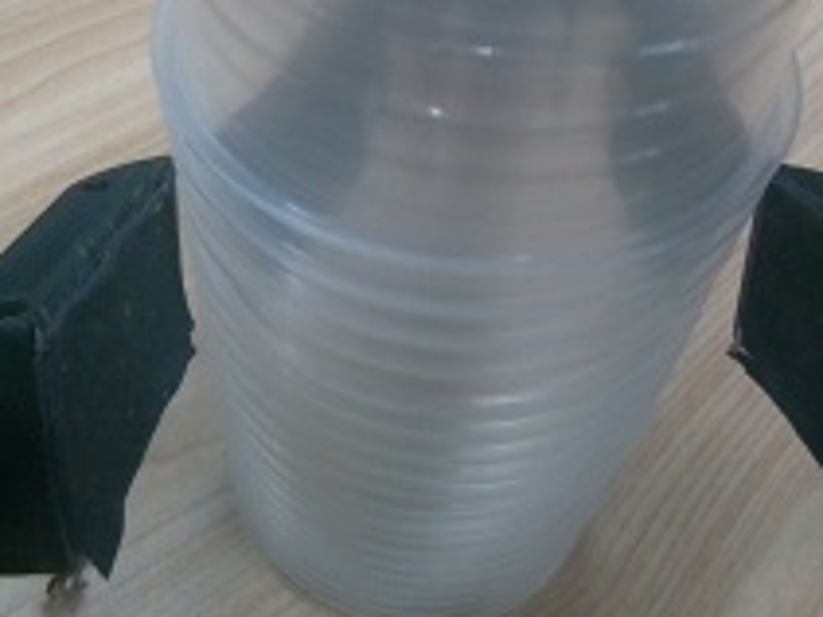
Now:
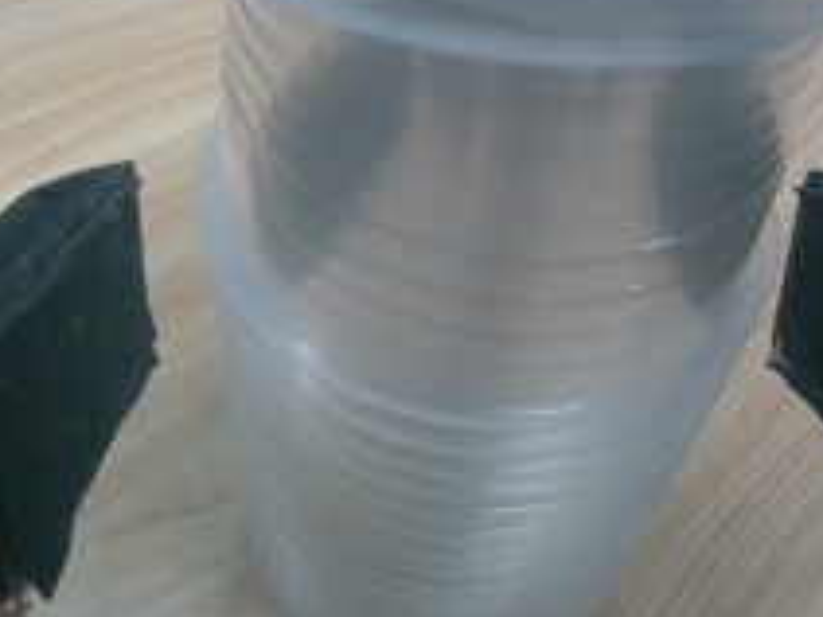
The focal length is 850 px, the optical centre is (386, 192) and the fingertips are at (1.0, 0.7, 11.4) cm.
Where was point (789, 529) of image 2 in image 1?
[763, 451]
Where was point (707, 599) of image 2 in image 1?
[682, 523]
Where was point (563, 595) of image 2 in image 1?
[553, 510]
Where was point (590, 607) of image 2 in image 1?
[576, 528]
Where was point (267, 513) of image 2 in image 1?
[247, 451]
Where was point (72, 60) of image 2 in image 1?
[24, 9]
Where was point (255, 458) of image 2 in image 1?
[233, 392]
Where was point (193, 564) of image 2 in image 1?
[164, 511]
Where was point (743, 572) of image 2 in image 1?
[717, 494]
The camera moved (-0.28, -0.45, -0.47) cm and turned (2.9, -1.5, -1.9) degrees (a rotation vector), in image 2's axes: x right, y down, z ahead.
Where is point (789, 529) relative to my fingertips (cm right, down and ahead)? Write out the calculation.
In image 1: (763, 451)
Lens distortion: small
Without the rotation = (763, 451) rotated by (-2.9, 1.5, 1.9) degrees = (787, 515)
Shift in y = 515 − 529 = -14 px
Pixels from centre = 515 − 192 = 323 px
Depth = (focal length × move down − pixels from centre × move ahead) ÷ shift = (850 × (-0.45) − 323 × (-0.47)) ÷ (-14) = (-382.5 − (-151.81)) ÷ (-14) = -230.69 ÷ (-14) = 16.5 cm
Right of the camera ≈ 7.9 cm
Down from the camera ≈ 6.6 cm
Offset = (right, down, depth) − fingertips = (7.9, 6.6, 16.5) − (1.0, 0.7, 11.4) = (6.9, 5.9, 5.1) cm
Would the fingertips close on that exact spot? no
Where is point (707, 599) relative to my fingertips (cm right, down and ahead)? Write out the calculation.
In image 1: (682, 523)
Lens distortion: small
Without the rotation = (682, 523) rotated by (-2.9, 1.5, 1.9) degrees = (702, 587)
Shift in y = 587 − 599 = -12 px
Pixels from centre = 587 − 192 = 395 px
Depth = (focal length × move down − pixels from centre × move ahead) ÷ shift = (850 × (-0.45) − 395 × (-0.47)) ÷ (-12) = (-382.5 − (-185.65)) ÷ (-12) = -196.85 ÷ (-12) = 16.4 cm
Right of the camera = (x − centre x) × depth ÷ focal length = (707 − 386) × 16.4 ÷ 850 = 6.2 cm
Down from the camera = (y − centre y) × depth ÷ focal length = (599 − 192) × 16.4 ÷ 850 = 7.9 cm
Offset = (right, down, depth) − fingertips = (6.2, 7.9, 16.4) − (1.0, 0.7, 11.4) = (5.2, 7.2, 5.0) cm
Would the fingertips close on that exact spot? no
